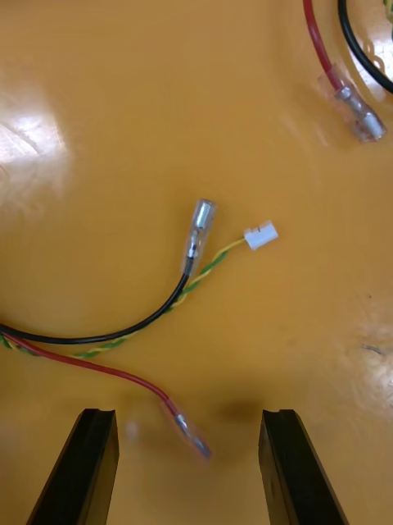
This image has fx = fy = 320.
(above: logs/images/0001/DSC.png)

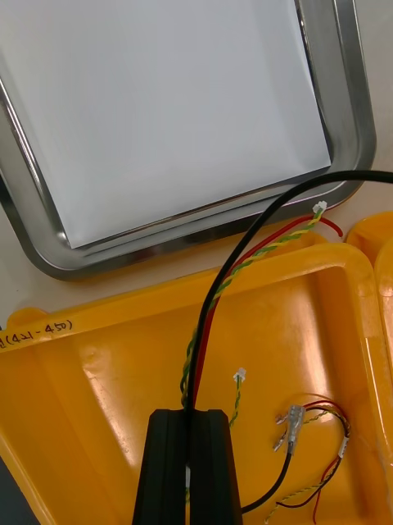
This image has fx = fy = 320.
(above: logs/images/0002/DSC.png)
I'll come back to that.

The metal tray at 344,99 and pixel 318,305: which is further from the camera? pixel 318,305
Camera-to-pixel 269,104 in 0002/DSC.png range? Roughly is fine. 23 cm
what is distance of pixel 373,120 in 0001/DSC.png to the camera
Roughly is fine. 8 cm
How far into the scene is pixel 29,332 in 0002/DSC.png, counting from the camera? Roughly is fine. 22 cm
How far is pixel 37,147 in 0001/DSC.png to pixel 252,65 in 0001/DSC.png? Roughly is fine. 6 cm
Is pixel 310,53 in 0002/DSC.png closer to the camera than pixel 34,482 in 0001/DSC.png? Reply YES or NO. NO
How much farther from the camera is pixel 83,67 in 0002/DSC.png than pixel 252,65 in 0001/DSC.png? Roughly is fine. 14 cm
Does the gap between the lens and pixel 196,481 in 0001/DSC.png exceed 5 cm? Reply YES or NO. YES
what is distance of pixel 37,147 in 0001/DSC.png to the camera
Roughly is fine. 9 cm
